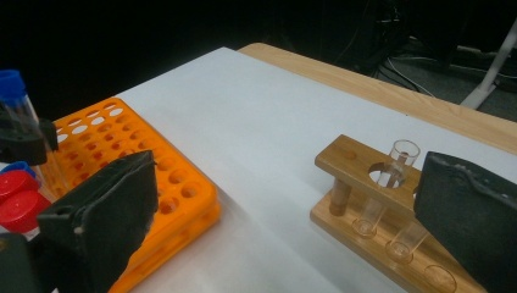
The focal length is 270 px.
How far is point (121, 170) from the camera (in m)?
0.072
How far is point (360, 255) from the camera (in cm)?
22.0
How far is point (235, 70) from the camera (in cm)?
49.5
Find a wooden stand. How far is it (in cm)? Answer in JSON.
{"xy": [349, 160], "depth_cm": 18.7}
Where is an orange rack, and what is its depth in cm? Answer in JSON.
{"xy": [105, 132], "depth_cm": 30.2}
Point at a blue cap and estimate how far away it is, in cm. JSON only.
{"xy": [14, 94], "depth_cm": 17.1}
